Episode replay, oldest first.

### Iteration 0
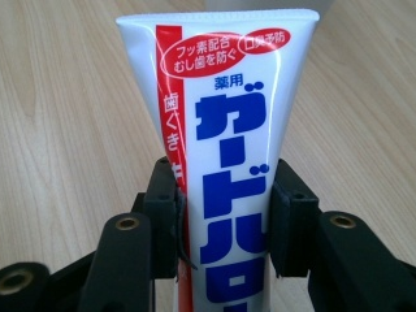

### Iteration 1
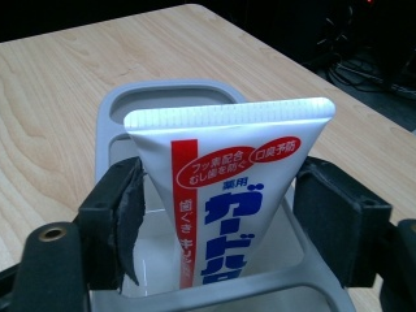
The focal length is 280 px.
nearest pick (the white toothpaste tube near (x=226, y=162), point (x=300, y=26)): The white toothpaste tube near (x=226, y=162).
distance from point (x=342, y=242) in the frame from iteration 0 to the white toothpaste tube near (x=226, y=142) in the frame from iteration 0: 3.6 cm.
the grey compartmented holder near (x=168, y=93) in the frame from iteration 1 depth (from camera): 16.0 cm.
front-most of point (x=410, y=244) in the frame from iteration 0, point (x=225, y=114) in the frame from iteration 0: Point (x=225, y=114) in the frame from iteration 0.
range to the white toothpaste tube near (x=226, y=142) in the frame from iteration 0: 7.7 cm.
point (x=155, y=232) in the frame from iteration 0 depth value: 7.3 cm.
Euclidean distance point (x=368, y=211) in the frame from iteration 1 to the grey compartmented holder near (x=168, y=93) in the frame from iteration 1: 12.1 cm.
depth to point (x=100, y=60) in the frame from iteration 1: 37.3 cm.
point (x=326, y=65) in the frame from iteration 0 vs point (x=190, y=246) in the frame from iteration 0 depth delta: 14.4 cm.
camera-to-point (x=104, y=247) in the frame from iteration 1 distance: 6.6 cm.
